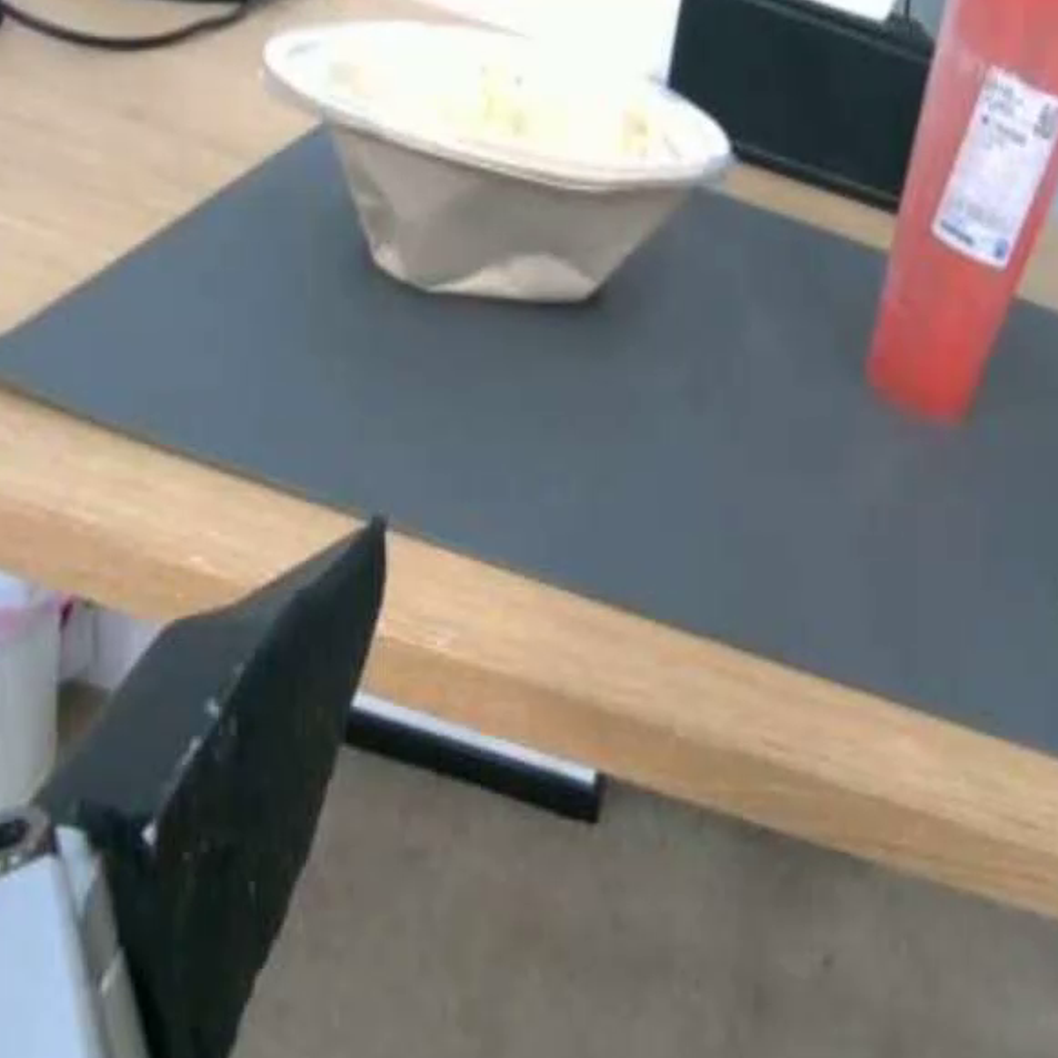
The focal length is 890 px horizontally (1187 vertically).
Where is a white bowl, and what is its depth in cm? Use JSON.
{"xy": [512, 168], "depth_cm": 34.1}
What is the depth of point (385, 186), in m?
0.36
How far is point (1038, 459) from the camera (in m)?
0.44
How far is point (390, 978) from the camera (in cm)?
113.0
